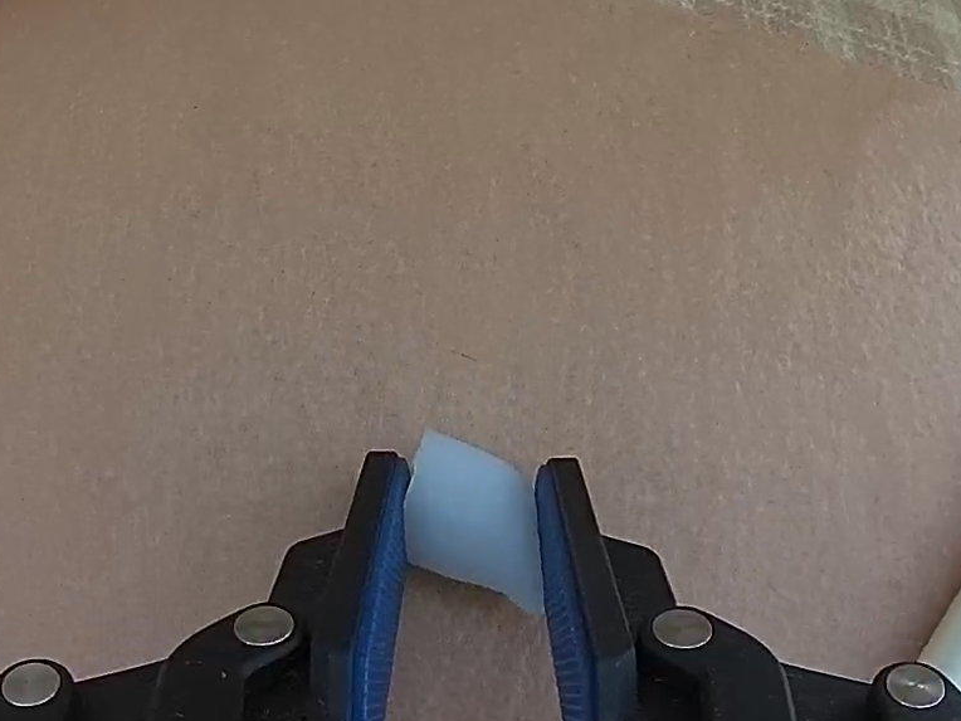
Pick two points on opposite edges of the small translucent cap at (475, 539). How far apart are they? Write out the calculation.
Physical span ≈ 2.1 cm
Edges: (459, 581), (507, 463)
Span in the image = √((507 - 459)² + (581 - 463)²) = 127 px
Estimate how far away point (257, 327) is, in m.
0.14
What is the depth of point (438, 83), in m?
0.16
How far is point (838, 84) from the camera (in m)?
0.18
